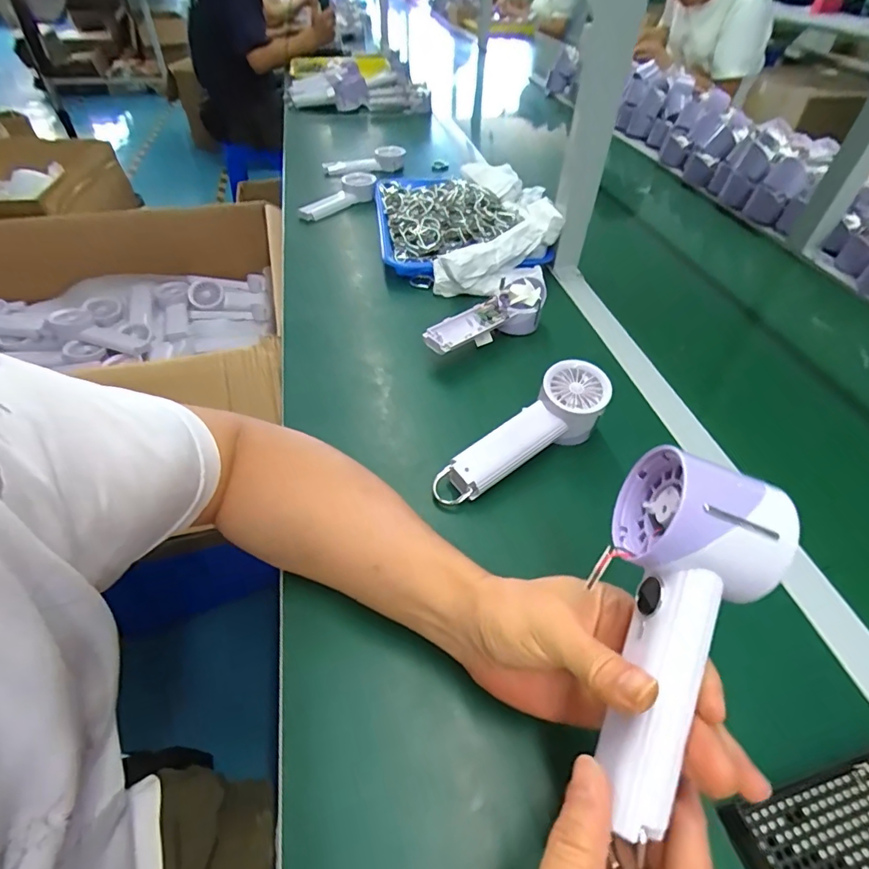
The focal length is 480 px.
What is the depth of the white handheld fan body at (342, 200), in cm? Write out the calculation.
Edges: (298, 211), (376, 181)
Real size ≈ 15.1 cm
Apparent size = sqrt((376 - 298)^2 + (211 - 181)^2) = 84 px
Depth = focal length * real size / apparent size = 480 * 15.1 / 84 = 86.3 cm
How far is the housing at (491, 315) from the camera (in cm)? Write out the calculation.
Edges: (428, 348), (544, 282)
Real size ≈ 16.3 cm
Apparent size = sqrt((544 - 428)^2 + (348 - 282)^2) = 133 px
Depth = focal length * real size / apparent size = 480 * 16.3 / 133 = 58.8 cm
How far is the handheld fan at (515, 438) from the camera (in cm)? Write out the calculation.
Edges: (447, 507), (597, 366)
Real size ≈ 19.3 cm
Apparent size = sqrt((597 - 447)^2 + (507 - 366)^2) = 206 px
Depth = focal length * real size / apparent size = 480 * 19.3 / 206 = 45.0 cm
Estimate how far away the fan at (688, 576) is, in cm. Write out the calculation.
Edges: (777, 489), (614, 841)
Real size ≈ 18.5 cm
Apparent size = sqrt((777 - 614)^2 + (841 - 489)^2) = 388 px
Depth = focal length * real size / apparent size = 480 * 18.5 / 388 = 22.9 cm
